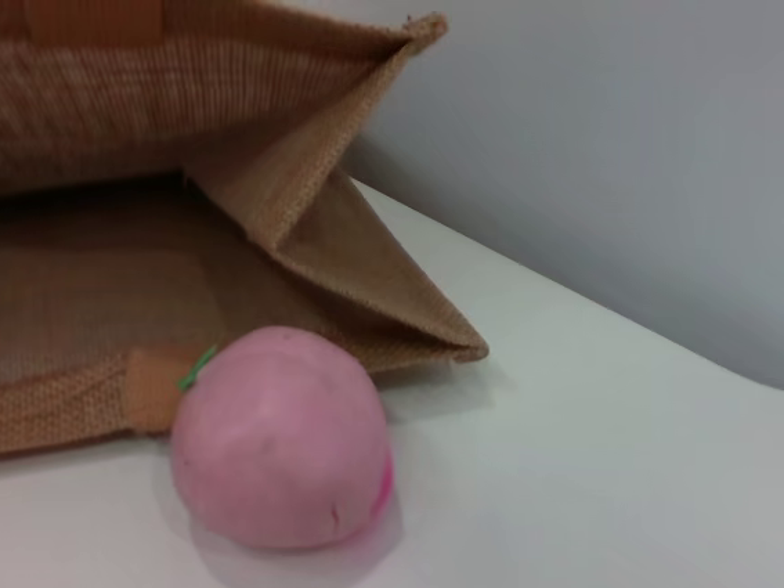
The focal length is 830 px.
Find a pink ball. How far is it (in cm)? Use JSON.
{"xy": [281, 448], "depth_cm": 21.3}
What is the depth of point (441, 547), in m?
0.23
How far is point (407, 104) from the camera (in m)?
0.44
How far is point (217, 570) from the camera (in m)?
0.23
